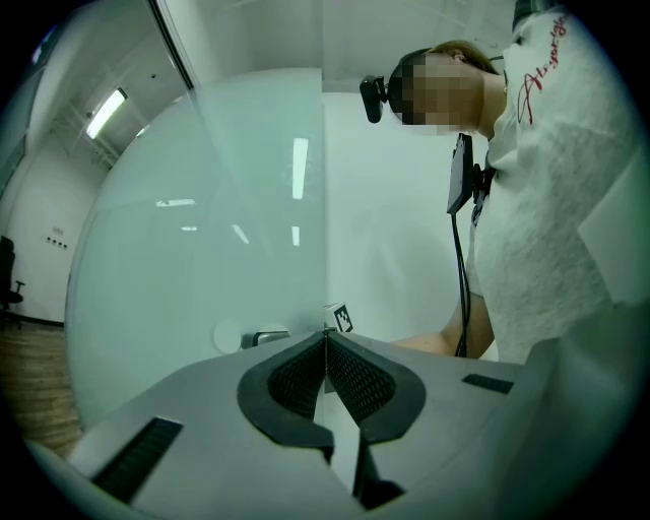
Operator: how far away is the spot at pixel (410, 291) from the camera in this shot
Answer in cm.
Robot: 43.5cm
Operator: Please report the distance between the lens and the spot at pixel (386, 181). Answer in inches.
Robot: 21.6in
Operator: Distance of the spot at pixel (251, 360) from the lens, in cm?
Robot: 6.7cm
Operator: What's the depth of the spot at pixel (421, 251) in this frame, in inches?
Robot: 18.6in
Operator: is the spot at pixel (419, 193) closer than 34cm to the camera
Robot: nope
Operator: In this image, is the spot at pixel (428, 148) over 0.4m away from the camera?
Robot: yep
